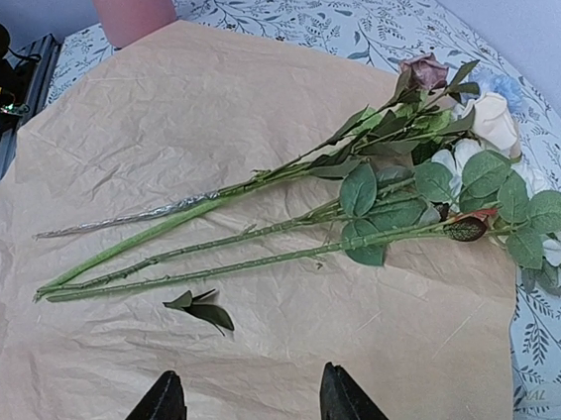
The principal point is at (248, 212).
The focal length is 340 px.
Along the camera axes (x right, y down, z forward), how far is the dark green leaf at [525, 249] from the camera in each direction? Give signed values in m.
0.223, 0.030, 0.207
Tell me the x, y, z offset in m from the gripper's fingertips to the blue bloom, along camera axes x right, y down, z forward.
0.307, -0.204, 0.210
